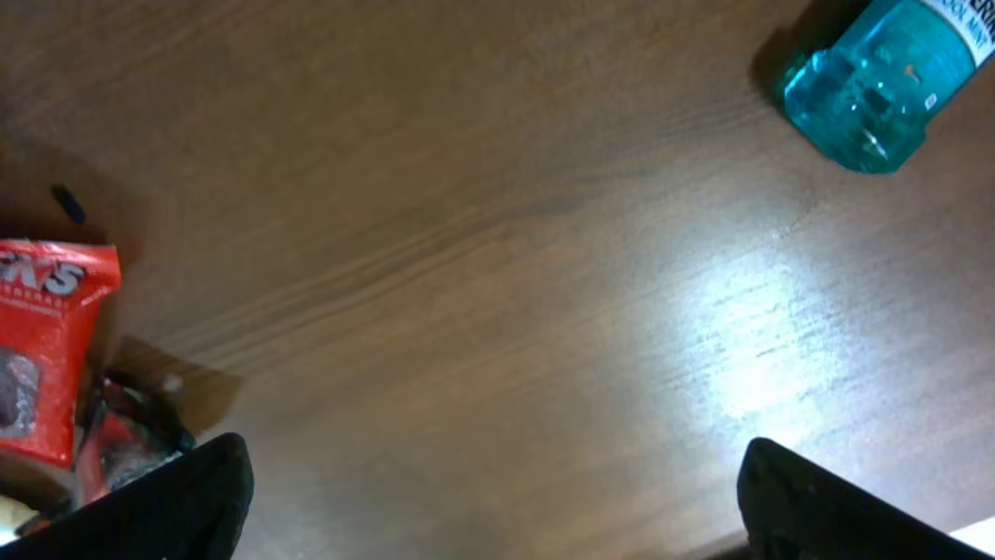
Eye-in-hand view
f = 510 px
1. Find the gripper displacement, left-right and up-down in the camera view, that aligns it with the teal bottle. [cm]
To point right at the teal bottle, I need to shift 20.4cm right and 5.3cm up.
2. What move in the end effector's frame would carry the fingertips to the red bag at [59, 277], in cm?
The TCP reaches the red bag at [59, 277] after a tool-frame translation of 25.1cm left, 4.8cm down and 18.8cm forward.
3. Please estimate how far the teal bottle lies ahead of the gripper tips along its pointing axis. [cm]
In the gripper's forward direction, the gap from the tips to the teal bottle measures 21.9cm.
